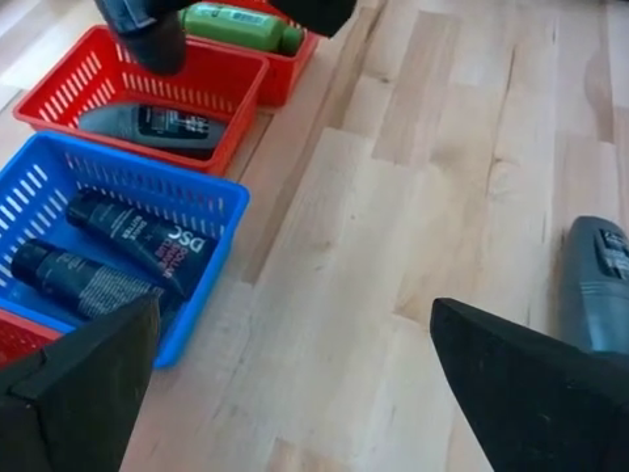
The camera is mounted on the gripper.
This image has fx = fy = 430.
Query: If I exchange the positions of the green bottle seen at 227,24 and the loose grey bottle seen at 615,283, which way does the loose grey bottle seen at 615,283 travel in this photo, right or left?
Result: Left
Query: If a divider were set up midway between the loose grey bottle seen at 615,283 and the green bottle seen at 227,24, which compartment would the loose grey bottle seen at 615,283 end up in, from the camera's view: left or right?
Result: Right
